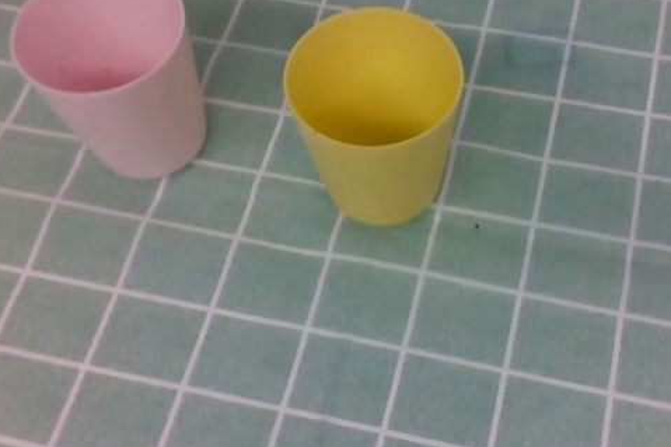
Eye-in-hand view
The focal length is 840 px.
Were the pink cup at 109,65 swapped with the yellow cup at 376,115, would the pink cup at 109,65 move toward the left side of the frame?
No.
If the yellow cup at 376,115 were slid straight toward the pink cup at 109,65, would it move right or left across the image?
Left.
